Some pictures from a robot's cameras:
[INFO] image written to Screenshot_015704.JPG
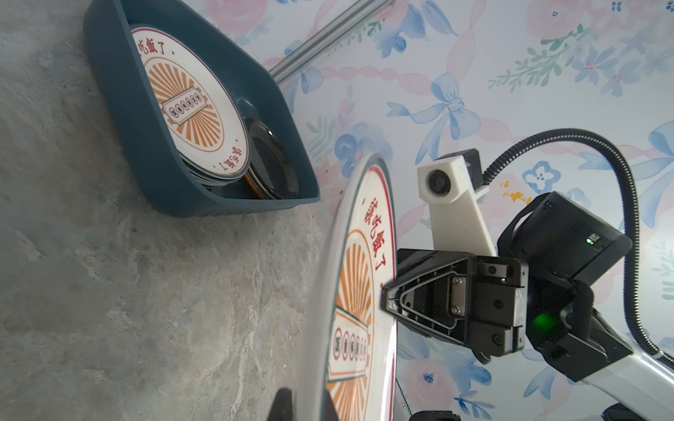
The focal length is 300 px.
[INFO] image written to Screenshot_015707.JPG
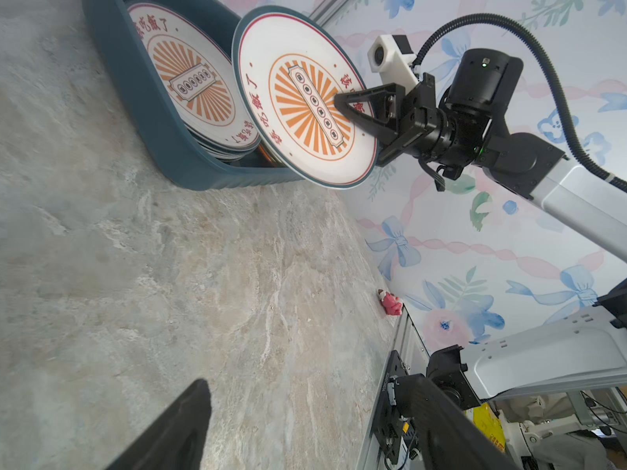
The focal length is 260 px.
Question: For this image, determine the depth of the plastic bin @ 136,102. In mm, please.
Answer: 251

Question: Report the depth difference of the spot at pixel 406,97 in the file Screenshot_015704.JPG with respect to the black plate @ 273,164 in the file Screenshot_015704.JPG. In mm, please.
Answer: 227

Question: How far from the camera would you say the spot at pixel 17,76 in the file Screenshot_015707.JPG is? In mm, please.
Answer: 209

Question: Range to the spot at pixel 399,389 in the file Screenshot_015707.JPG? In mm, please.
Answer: 464

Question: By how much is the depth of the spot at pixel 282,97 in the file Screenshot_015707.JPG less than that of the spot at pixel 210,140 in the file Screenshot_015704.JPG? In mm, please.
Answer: 111

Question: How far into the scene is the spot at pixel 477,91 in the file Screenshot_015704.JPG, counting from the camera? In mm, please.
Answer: 705

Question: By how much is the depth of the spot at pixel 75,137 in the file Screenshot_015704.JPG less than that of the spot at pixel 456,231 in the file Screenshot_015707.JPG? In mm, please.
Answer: 429

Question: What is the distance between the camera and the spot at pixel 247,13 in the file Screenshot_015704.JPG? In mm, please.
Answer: 590

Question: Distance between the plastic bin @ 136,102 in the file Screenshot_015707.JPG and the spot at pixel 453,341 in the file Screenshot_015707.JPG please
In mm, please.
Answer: 834

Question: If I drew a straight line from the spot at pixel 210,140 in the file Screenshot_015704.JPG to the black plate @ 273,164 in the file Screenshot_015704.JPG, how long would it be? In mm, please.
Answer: 163

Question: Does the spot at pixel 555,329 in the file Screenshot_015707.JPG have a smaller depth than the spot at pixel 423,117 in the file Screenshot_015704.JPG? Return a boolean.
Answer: true

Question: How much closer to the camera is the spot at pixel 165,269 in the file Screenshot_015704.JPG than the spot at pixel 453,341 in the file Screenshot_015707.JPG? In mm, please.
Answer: 462

